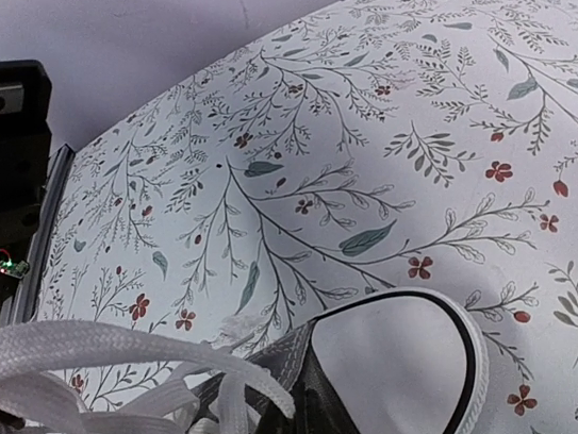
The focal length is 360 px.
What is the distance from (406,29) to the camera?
1.103 ft

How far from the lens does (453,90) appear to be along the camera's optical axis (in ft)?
0.81

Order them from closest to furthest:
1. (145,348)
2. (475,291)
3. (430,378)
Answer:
(145,348), (430,378), (475,291)

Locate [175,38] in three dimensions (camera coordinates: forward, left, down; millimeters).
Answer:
(498, 177, -276)

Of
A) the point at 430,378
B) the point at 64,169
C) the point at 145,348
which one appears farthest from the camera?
the point at 64,169

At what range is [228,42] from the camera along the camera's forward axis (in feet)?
1.73

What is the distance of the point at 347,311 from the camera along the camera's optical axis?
131 mm

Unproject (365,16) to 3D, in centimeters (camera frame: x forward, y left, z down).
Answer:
(39.2, -9.4, -24.6)

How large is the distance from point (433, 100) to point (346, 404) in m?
0.23

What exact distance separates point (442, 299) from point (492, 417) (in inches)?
2.35

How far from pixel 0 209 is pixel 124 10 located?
1.562 feet

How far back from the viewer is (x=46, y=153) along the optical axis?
0.376ft

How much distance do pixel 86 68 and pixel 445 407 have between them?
605 millimetres

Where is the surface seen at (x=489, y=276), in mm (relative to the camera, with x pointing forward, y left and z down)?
(156, -97, 29)

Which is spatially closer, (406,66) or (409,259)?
(409,259)

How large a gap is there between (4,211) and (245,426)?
4.41 inches

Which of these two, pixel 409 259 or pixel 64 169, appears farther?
pixel 64 169

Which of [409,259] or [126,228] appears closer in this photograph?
[409,259]

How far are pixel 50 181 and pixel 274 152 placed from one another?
40.2 centimetres

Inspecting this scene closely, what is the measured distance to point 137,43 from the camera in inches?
18.98

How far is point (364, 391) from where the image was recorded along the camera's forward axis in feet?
0.35

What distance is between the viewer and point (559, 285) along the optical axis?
13.6cm

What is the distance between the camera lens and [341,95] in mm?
298
